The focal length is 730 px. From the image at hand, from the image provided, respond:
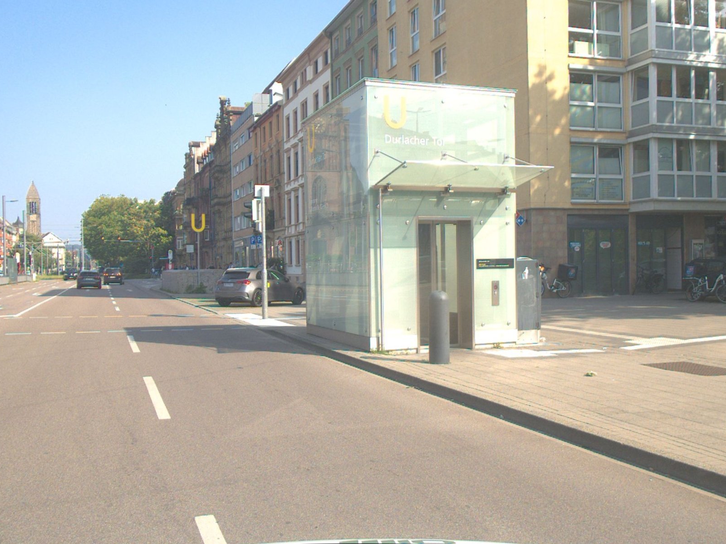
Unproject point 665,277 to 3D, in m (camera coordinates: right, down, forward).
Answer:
(12.33, 0.22, 29.92)

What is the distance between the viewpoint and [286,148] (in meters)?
63.4

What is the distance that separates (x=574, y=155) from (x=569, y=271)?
4496 mm

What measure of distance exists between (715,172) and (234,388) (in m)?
25.5

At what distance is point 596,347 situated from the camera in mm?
13367

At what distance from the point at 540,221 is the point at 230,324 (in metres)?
13.3

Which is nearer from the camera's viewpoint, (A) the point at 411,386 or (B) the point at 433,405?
(B) the point at 433,405

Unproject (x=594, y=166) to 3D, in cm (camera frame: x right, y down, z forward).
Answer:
(911, -395, 2883)

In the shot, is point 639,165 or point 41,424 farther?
point 639,165

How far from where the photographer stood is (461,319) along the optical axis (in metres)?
12.9

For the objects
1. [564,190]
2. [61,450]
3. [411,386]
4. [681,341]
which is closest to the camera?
[61,450]

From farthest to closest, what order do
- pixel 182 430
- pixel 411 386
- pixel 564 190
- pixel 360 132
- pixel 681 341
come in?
pixel 564 190 > pixel 681 341 > pixel 360 132 > pixel 411 386 > pixel 182 430

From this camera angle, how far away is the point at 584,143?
1122 inches

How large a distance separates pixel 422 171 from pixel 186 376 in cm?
451

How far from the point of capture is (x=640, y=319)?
62.9ft

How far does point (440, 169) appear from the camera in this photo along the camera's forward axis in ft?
35.6

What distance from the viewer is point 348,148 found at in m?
12.6

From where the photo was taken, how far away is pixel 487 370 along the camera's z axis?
1045 centimetres

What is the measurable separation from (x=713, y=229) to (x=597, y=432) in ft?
90.7

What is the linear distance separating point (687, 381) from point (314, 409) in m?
4.84

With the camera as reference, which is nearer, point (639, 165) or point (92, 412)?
point (92, 412)

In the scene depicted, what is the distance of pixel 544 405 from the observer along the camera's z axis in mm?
7719

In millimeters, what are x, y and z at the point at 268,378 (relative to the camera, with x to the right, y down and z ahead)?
(-1343, 1445, 10458)
